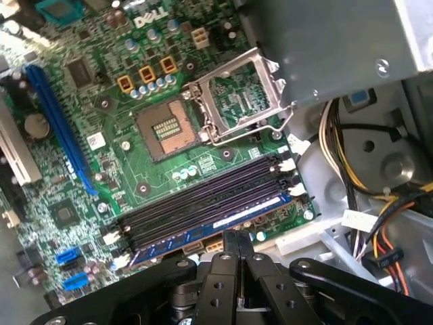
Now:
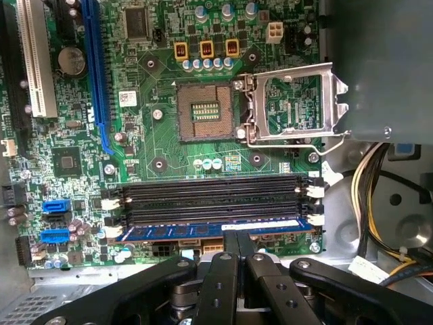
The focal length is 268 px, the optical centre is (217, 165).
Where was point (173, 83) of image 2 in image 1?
[130, 114]
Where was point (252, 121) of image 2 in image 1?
[209, 122]
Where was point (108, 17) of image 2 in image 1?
[55, 77]
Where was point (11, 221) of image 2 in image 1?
[34, 280]
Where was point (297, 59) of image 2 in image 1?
[230, 53]
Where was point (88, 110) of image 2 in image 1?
[67, 163]
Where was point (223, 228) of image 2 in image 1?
[215, 226]
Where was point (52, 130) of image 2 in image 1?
[42, 190]
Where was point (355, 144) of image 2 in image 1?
[313, 108]
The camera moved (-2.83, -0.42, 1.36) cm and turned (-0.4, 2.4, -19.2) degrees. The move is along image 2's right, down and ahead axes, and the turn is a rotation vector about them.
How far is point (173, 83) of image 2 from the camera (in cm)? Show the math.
Same point in image 1: (130, 114)
Lens distortion: small
Without the rotation = (130, 114) rotated by (0.4, -2.4, 19.2) degrees = (140, 83)
Parallax in x = 140 − 173 = -33 px
Pixels from centre = 140 − 217 = -77 px
Depth = (focal length × move right − pixels from centre × move ahead) / parallax = (268 × (-2.83) − (-77) × 1.36) / (-33) = (-758.44 − (-104.72)) / (-33) = -653.72 / (-33) = 19.8 cm
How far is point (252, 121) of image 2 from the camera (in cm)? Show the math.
Same point in image 1: (209, 122)
Lens distortion: small
Without the rotation = (209, 122) rotated by (0.4, -2.4, 19.2) degrees = (213, 118)
Parallax in x = 213 − 252 = -39 px
Pixels from centre = 213 − 217 = -4 px
Depth = (focal length × move right − pixels from centre × move ahead) / parallax = (268 × (-2.83) − (-4) × 1.36) / (-39) = (-758.44 − (-5.44)) / (-39) = -753 / (-39) = 19.3 cm
